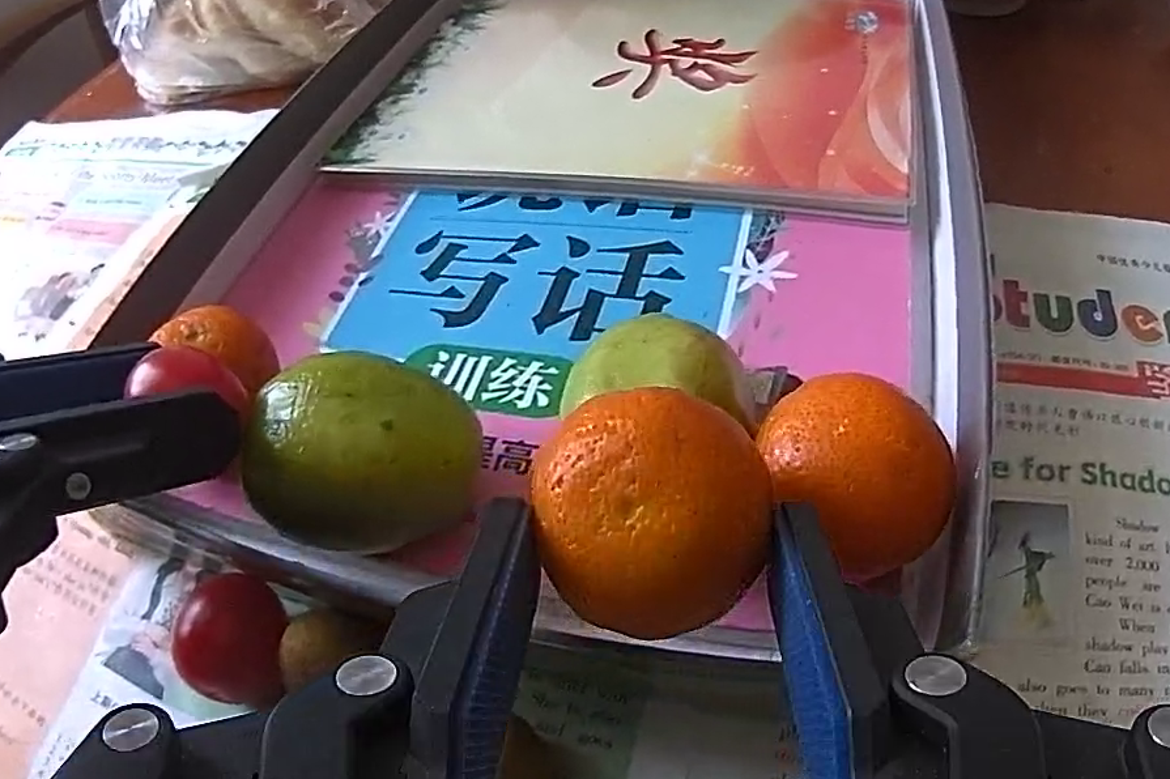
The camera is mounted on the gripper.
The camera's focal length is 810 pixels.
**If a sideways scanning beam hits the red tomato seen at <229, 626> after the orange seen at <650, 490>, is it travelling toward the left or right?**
left

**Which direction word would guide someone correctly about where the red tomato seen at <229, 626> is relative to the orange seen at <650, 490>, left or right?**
left

